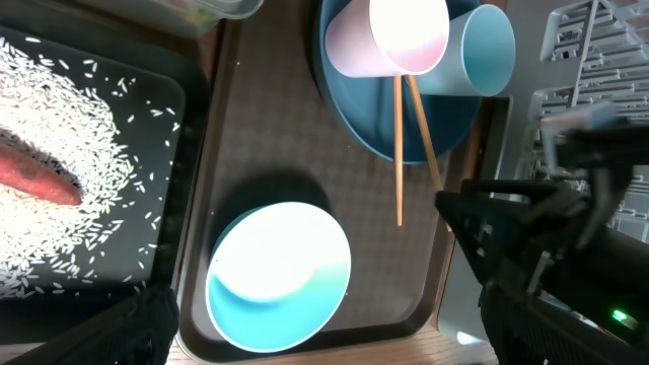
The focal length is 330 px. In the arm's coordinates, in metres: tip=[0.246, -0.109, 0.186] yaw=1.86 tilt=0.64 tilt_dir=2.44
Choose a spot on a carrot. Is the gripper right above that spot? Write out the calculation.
Carrot: at (27, 176)
Where the gripper would land: (198, 201)
Offset right in the picture ≈ -0.096 m
Offset up in the picture ≈ 0.023 m
Picture right, in the arm's axes = (cos(yaw), sin(yaw)) = (cos(1.86), sin(1.86)) = (-0.285, 0.958)
Picture up, in the arm's axes = (-sin(yaw), cos(yaw)) = (-0.958, -0.285)
Move = offset right × picture right + offset up × picture up = -0.096 × (-0.285, 0.958) + 0.023 × (-0.958, -0.285) = (0.005, -0.099) m
Target = tip + move = (0.246, -0.109) + (0.005, -0.099) = (0.251, -0.208) m
Length of the move = √(0.005² + (-0.099)²) = 0.099 m
Lined up (within 0.02 m)? 0.099 ≥ 0.02, so no
